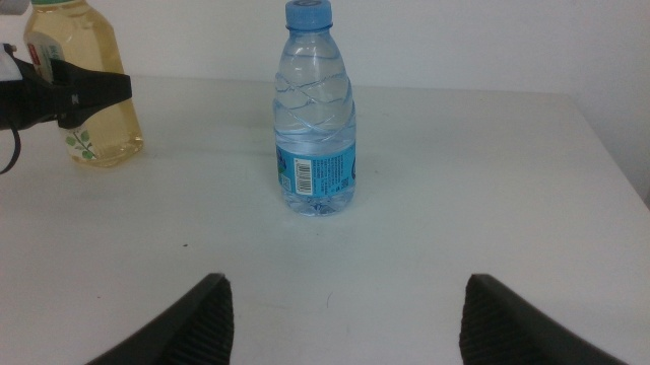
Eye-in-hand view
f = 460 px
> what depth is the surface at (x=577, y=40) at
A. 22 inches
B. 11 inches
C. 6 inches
A
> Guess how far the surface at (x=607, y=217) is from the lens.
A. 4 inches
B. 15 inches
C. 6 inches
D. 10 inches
B
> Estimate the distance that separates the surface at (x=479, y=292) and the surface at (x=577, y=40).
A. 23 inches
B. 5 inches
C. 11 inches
A
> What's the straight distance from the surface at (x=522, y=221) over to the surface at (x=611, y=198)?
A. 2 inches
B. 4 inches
B
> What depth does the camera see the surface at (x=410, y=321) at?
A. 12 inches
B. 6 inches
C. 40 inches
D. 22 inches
A
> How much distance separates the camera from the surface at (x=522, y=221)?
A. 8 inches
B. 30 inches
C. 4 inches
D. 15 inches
D
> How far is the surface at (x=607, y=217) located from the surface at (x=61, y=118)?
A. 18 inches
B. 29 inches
A
